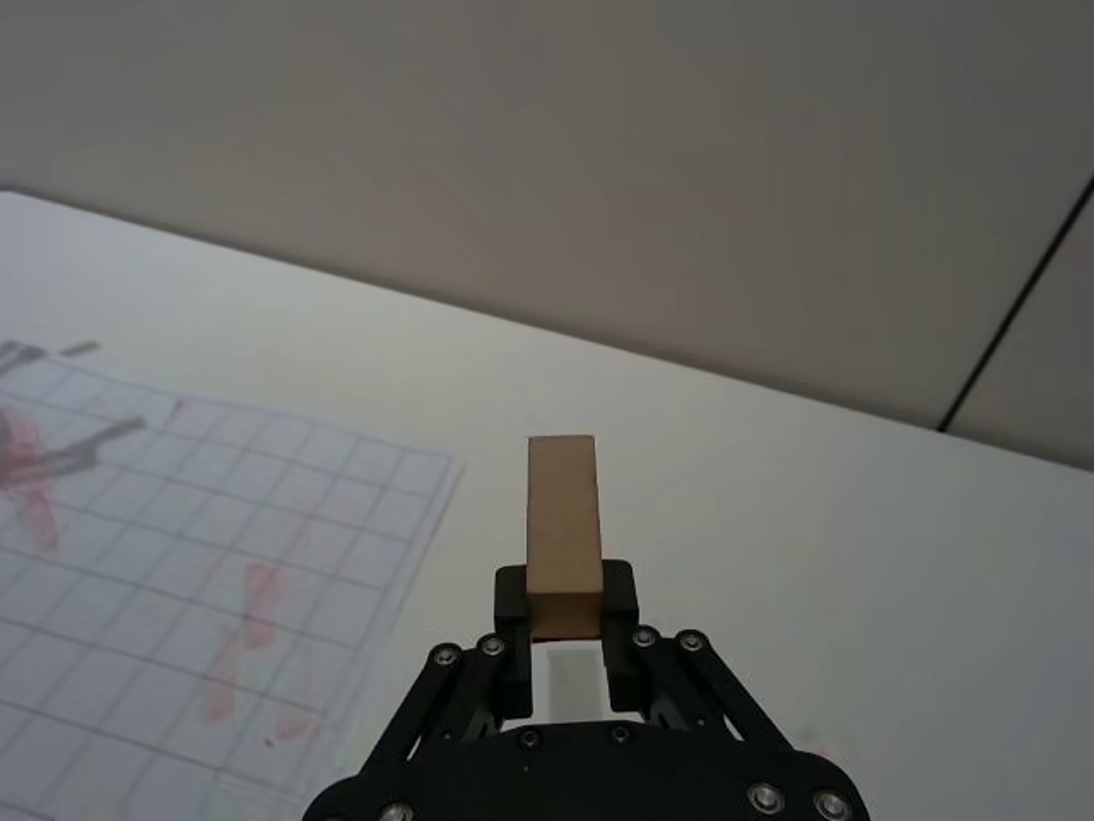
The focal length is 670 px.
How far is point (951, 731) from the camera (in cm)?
28.2
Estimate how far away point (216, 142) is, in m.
0.457
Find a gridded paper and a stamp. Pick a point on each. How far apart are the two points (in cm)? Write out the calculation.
Gridded paper: pixel (205, 512), depth ≈ 31.8 cm
Stamp: pixel (564, 532), depth ≈ 16.2 cm
Difference in the image plane ≈ 16.8 cm
Depth difference = 31.8 − 16.2 = 15.6 cm
Total distance = √(difference in the image plane² + depth difference²) = √(16.8² + 15.6²) = 22.9 cm
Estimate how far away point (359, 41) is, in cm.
39.0
